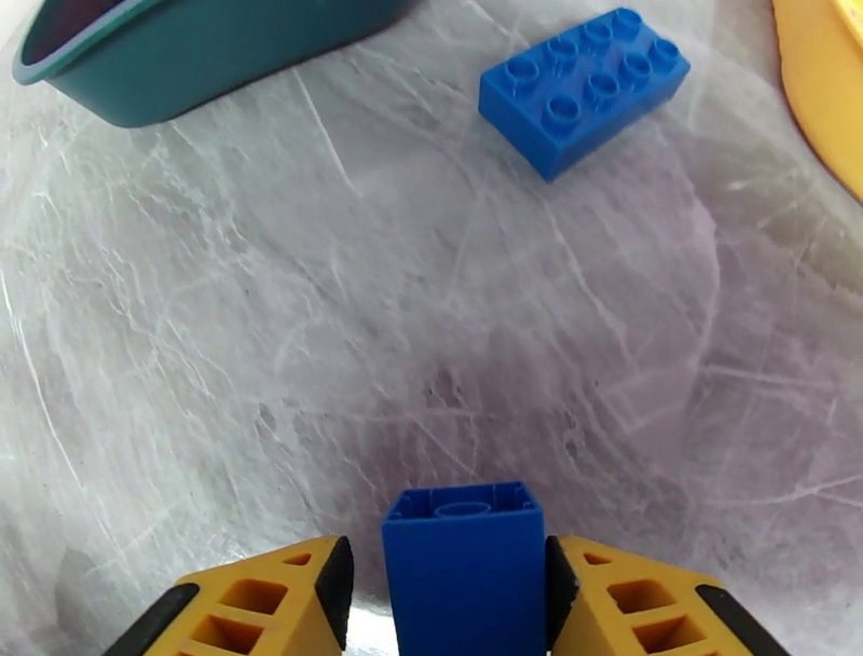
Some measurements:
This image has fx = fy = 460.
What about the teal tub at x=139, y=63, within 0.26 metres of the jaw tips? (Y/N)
Y.
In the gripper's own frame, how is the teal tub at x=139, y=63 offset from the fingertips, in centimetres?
Left 9 centimetres, up 11 centimetres, forward 6 centimetres.
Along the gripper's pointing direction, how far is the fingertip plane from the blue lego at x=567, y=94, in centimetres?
About 6 centimetres.
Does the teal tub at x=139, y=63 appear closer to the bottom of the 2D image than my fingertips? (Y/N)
N.
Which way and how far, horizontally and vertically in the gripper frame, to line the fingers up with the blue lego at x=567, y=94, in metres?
Right 0.03 metres, up 0.09 metres.
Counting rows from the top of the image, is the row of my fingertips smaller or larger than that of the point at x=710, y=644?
Smaller.
